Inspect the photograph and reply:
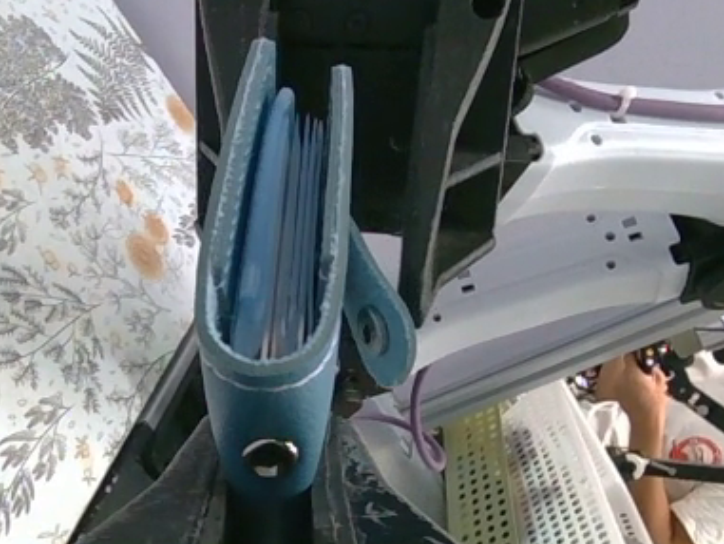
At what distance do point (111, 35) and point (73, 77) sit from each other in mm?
104

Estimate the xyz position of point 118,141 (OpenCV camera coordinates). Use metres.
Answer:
(-0.199, -0.106, 0.660)

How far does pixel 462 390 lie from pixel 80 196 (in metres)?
0.50

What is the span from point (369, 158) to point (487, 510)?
0.72 meters

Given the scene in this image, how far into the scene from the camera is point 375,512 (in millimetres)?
93

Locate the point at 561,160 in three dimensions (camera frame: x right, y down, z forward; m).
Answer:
(0.087, -0.049, 0.376)

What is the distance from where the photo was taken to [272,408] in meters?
0.09

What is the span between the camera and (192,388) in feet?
1.89

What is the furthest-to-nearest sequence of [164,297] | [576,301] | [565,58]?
1. [164,297]
2. [576,301]
3. [565,58]

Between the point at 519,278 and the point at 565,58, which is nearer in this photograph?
the point at 565,58

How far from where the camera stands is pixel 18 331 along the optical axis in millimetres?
463

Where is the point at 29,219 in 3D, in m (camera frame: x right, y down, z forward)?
(-0.217, -0.034, 0.519)

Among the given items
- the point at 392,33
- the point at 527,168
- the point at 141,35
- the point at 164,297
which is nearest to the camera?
the point at 392,33

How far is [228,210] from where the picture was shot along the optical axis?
0.11 metres

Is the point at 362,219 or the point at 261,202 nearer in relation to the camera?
the point at 261,202

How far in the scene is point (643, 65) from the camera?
763 millimetres

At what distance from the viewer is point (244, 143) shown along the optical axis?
11.6cm

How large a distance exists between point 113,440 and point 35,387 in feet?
0.21

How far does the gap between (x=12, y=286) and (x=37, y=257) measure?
36 mm

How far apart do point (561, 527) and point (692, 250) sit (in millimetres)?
405

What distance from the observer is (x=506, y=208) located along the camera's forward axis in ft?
1.25

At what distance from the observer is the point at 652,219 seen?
0.51 meters

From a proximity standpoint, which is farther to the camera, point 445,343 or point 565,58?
point 445,343
